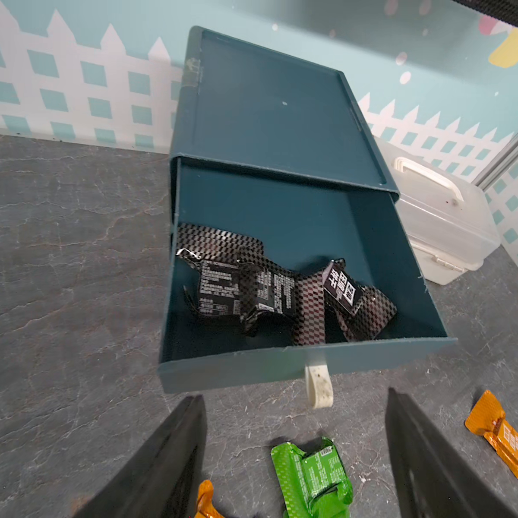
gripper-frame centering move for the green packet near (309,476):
Right: 1.8cm, down: 23.4cm.
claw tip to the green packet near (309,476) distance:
25.6cm.
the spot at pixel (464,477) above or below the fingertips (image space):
Below.
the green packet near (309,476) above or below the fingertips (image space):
Below.
